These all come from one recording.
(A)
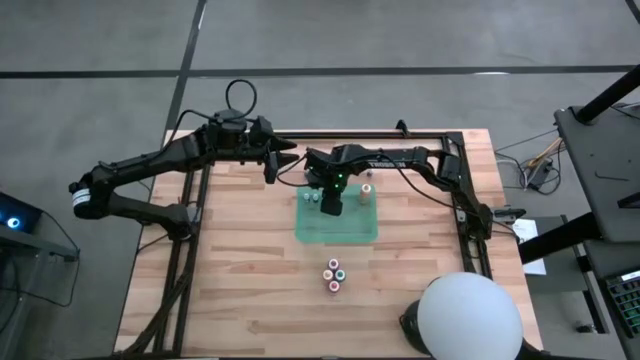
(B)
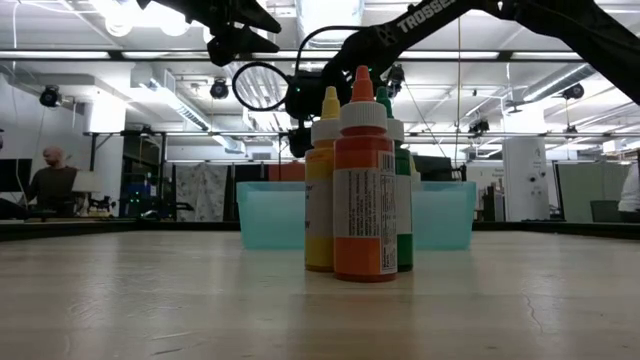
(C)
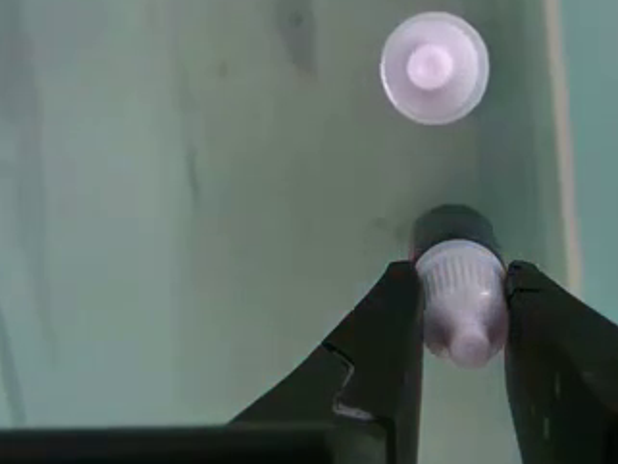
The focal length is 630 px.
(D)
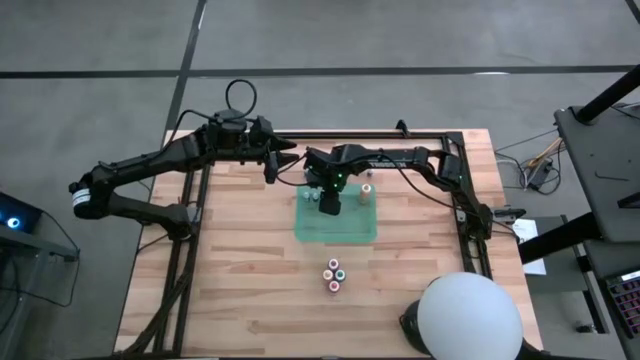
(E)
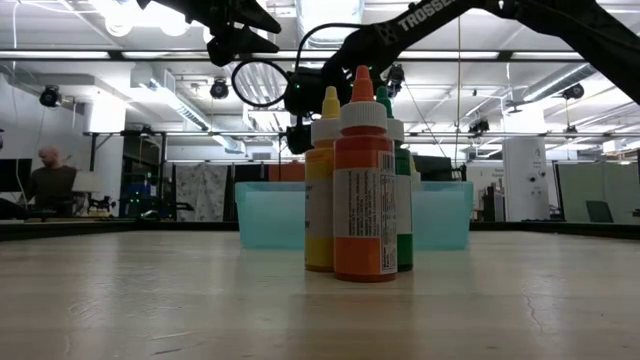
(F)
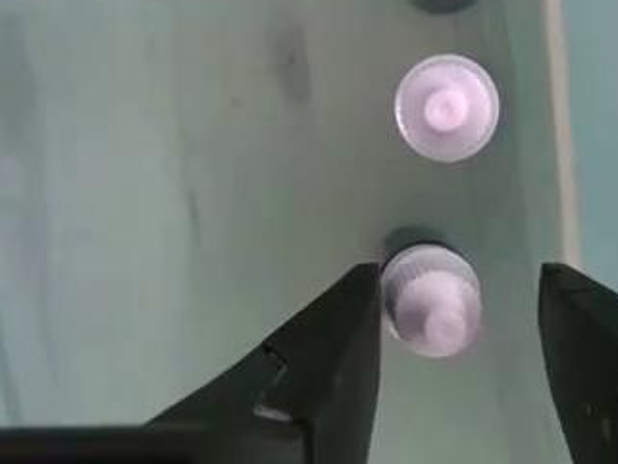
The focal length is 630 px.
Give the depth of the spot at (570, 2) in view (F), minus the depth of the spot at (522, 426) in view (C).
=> 0.034 m
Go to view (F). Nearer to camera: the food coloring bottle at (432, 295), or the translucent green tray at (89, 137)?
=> the food coloring bottle
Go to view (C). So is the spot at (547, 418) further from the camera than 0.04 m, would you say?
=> yep
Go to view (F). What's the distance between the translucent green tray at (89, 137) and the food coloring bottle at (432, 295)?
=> about 0.092 m
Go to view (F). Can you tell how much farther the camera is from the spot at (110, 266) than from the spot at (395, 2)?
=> about 0.026 m
